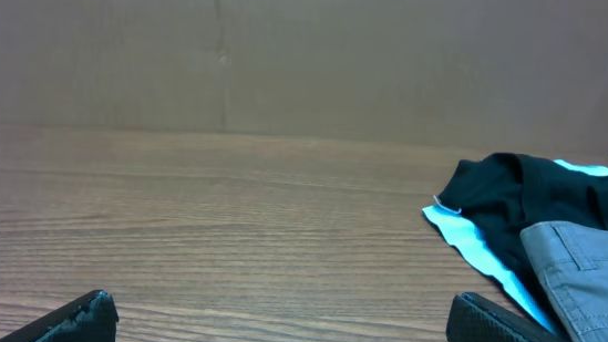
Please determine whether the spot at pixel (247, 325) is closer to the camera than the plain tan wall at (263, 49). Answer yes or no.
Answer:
yes
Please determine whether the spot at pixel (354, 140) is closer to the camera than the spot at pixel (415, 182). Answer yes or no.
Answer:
no
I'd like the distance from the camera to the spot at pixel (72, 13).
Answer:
roughly 20.2 inches
